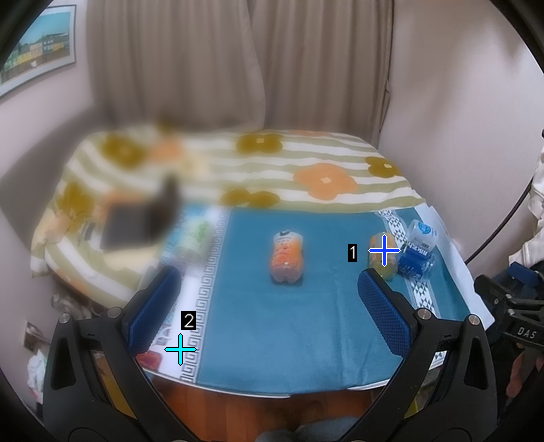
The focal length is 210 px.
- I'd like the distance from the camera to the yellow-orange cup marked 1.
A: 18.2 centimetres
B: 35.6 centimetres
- B
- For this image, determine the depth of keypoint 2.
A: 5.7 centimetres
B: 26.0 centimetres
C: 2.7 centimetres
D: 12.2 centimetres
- B
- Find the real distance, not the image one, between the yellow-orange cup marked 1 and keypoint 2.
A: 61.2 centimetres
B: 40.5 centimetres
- B
